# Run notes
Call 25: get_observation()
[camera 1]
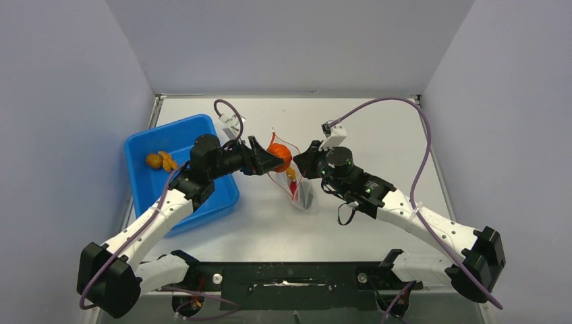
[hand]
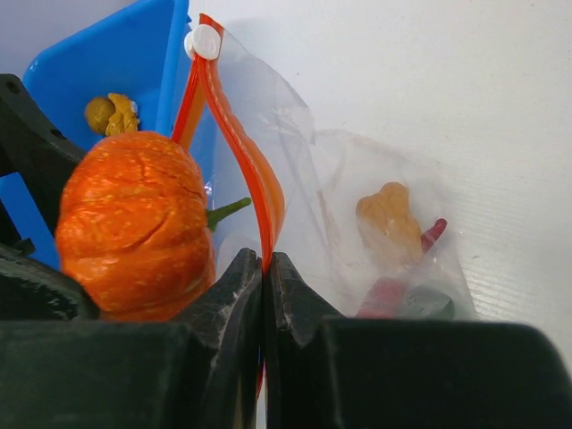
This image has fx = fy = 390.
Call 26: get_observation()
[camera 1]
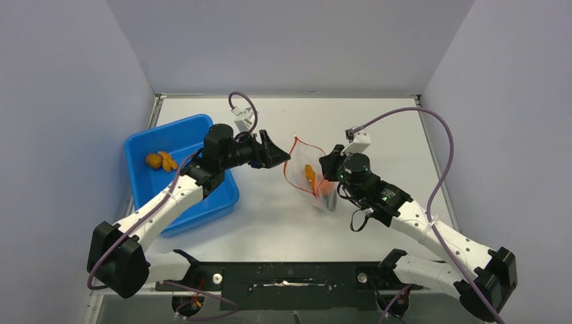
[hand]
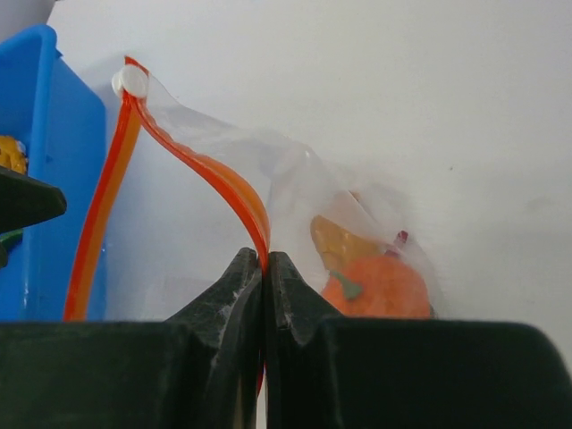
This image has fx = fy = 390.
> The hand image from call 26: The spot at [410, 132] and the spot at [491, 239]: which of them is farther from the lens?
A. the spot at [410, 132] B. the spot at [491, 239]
A
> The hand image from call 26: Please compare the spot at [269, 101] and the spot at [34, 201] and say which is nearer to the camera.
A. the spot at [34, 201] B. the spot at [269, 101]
A
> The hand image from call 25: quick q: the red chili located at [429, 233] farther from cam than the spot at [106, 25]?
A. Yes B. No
B
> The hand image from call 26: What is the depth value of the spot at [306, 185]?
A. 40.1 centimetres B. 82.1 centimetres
A
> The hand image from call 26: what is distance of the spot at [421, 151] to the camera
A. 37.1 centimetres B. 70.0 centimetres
A
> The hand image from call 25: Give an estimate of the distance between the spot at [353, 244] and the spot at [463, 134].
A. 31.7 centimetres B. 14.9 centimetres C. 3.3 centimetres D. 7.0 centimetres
B
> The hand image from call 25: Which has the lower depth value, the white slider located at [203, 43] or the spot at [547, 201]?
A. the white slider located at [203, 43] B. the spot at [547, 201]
A
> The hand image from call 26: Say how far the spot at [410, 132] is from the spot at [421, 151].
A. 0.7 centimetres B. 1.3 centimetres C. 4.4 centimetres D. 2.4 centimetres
D
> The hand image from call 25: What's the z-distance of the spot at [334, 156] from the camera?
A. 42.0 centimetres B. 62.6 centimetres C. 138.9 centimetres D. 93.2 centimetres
A
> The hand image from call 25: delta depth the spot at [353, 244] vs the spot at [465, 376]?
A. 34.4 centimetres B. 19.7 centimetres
A
